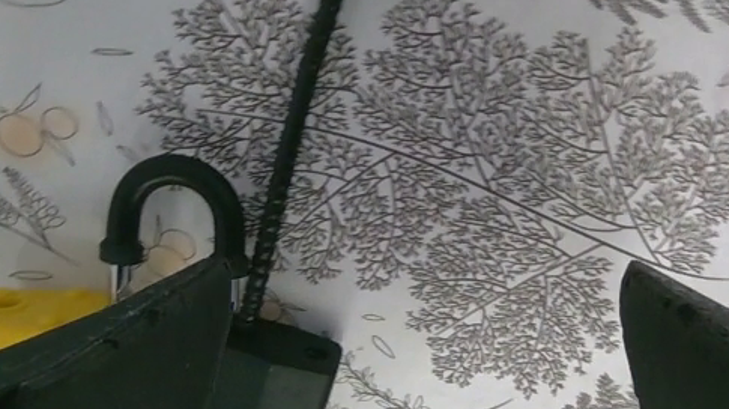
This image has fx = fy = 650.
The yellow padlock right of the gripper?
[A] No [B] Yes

A

